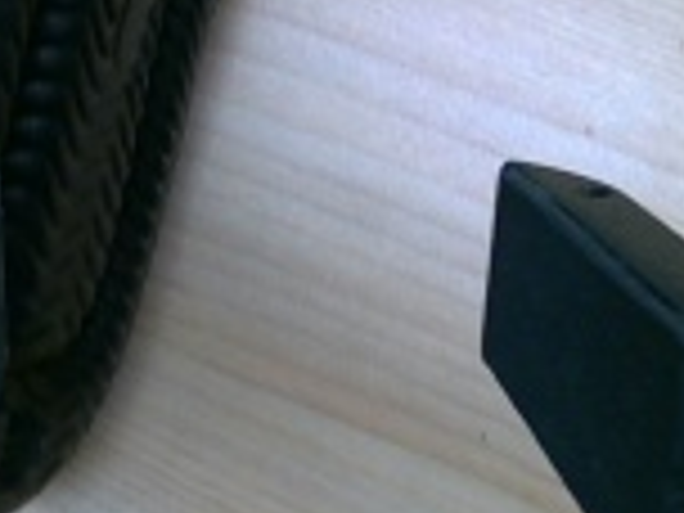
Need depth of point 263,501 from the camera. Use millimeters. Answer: 195
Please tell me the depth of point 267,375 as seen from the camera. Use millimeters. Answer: 200
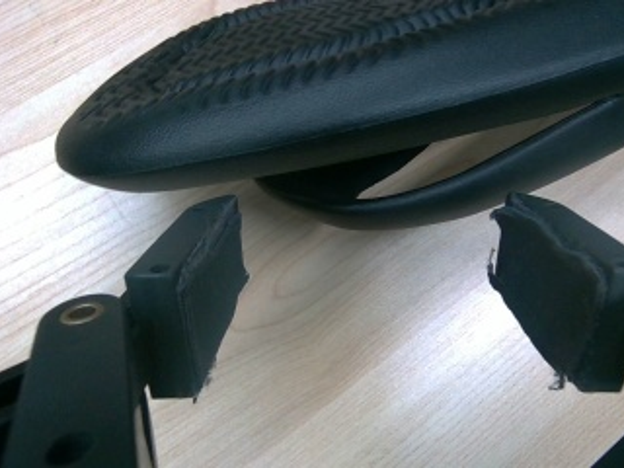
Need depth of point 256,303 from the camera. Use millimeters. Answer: 171
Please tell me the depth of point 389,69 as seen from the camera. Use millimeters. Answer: 98
